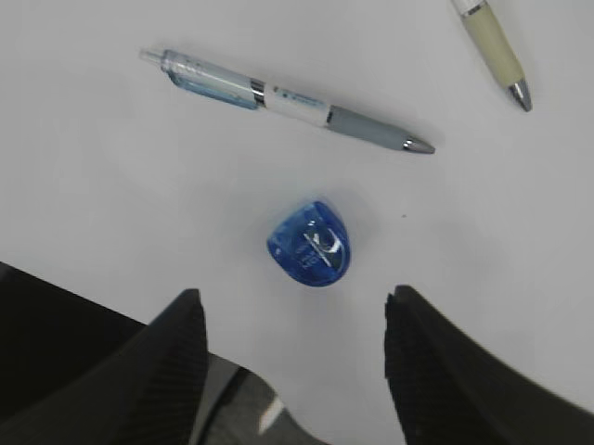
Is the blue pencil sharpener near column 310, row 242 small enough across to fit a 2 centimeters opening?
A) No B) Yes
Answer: A) No
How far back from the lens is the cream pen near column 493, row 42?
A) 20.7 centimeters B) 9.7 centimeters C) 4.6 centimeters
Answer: A) 20.7 centimeters
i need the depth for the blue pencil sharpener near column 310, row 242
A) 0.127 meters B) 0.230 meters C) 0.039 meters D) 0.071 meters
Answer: B) 0.230 meters
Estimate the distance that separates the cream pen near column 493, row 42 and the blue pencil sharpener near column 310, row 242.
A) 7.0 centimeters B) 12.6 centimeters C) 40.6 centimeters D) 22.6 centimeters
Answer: B) 12.6 centimeters
